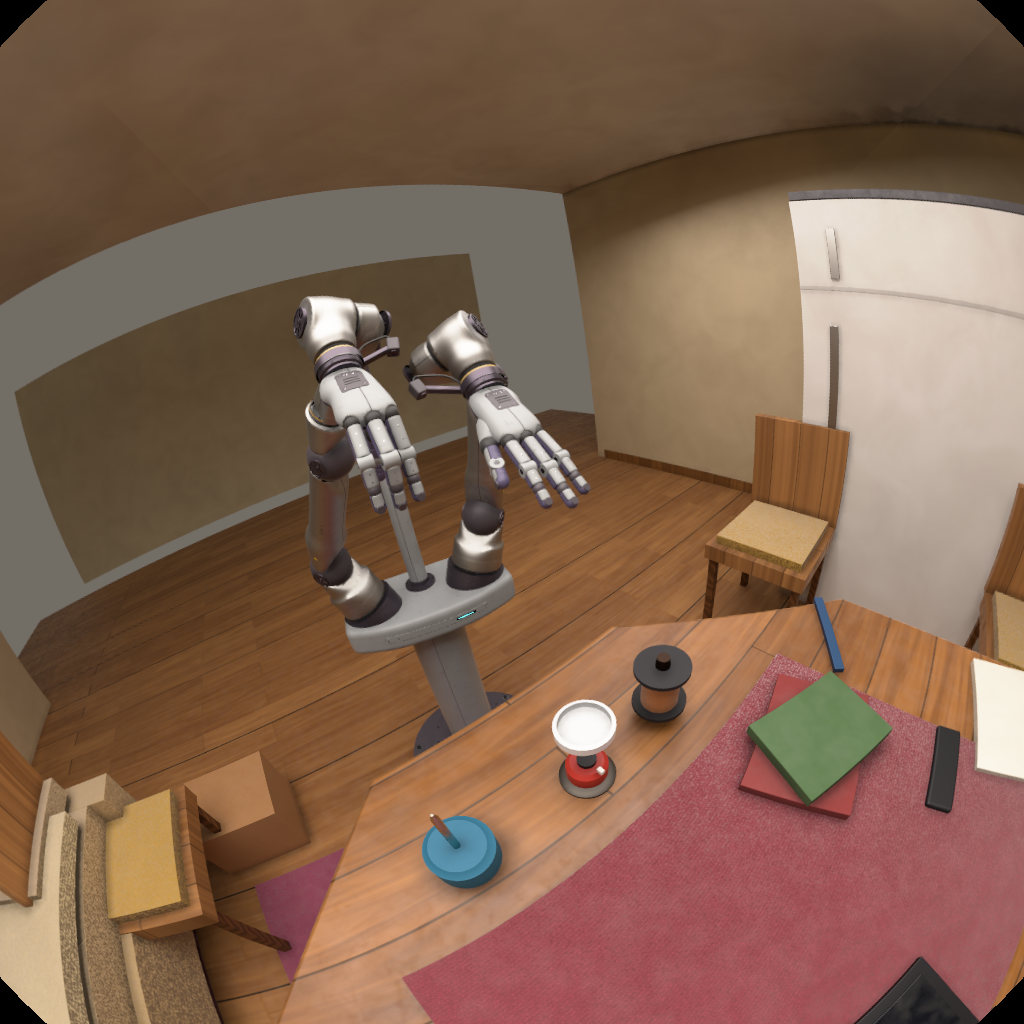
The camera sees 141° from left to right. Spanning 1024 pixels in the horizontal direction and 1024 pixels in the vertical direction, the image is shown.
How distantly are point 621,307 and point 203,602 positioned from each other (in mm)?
4465

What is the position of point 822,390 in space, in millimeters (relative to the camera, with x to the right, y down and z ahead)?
(1347, -527, 1407)

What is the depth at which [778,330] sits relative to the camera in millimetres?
2318

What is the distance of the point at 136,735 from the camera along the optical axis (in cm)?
147.9

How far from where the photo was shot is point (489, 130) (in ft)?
5.80

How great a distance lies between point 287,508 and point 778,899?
17.368ft

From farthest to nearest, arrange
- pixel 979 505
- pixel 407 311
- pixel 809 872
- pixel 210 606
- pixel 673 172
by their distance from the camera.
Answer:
1. pixel 407 311
2. pixel 210 606
3. pixel 673 172
4. pixel 979 505
5. pixel 809 872

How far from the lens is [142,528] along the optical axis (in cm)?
405.0

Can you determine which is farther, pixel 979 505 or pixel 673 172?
pixel 673 172

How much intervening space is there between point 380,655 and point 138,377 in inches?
195.42

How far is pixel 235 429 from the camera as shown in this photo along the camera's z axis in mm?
4610

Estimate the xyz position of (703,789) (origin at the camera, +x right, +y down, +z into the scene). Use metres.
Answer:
(0.300, 0.434, 0.504)

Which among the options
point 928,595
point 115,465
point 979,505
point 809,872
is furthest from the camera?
point 115,465

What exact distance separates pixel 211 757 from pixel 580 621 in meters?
2.06

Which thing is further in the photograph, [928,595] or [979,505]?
[928,595]

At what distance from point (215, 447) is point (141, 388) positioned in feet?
4.47

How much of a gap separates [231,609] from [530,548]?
2356 mm

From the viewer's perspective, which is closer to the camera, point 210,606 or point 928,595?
point 928,595

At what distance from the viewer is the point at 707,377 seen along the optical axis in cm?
296.8

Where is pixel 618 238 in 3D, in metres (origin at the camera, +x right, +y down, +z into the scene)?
(0.928, -2.384, 3.015)

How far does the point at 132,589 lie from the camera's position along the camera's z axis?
320.3cm

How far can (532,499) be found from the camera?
360.7 cm

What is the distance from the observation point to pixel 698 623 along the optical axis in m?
0.86
